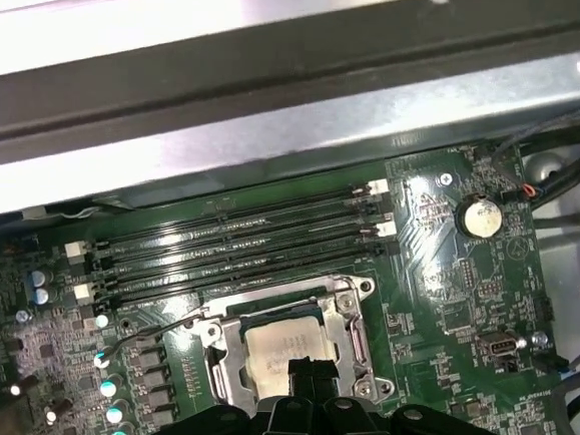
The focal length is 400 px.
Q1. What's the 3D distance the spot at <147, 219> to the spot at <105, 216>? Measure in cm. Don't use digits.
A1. Two centimetres.

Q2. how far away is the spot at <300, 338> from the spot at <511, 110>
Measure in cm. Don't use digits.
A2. Sixteen centimetres.

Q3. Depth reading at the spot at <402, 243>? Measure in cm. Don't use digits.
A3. Twenty-one centimetres.

